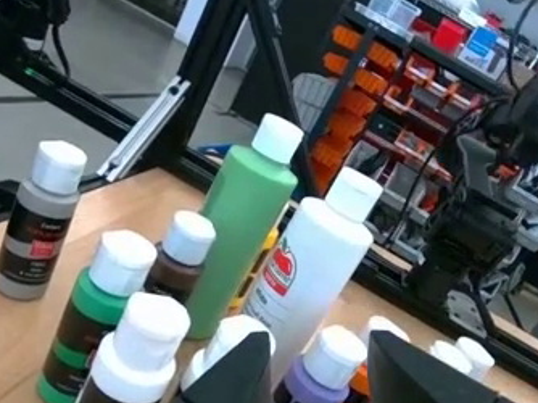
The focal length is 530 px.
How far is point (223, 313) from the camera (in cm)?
37.9
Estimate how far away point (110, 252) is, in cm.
24.1
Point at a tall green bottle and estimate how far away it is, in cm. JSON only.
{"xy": [245, 218], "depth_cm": 33.7}
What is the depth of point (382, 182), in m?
2.22
